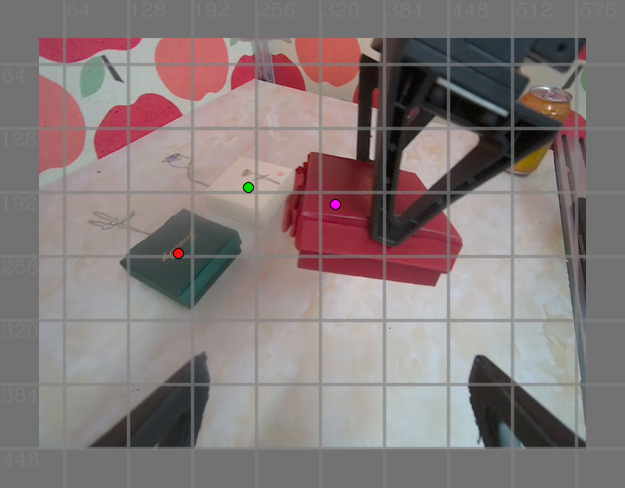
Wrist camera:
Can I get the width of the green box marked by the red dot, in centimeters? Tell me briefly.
About 8.9cm, judging by the image.
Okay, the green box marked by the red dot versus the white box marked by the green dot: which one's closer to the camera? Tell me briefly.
Looks like the green box.
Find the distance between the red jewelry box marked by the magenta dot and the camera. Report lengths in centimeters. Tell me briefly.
13.5cm or so.
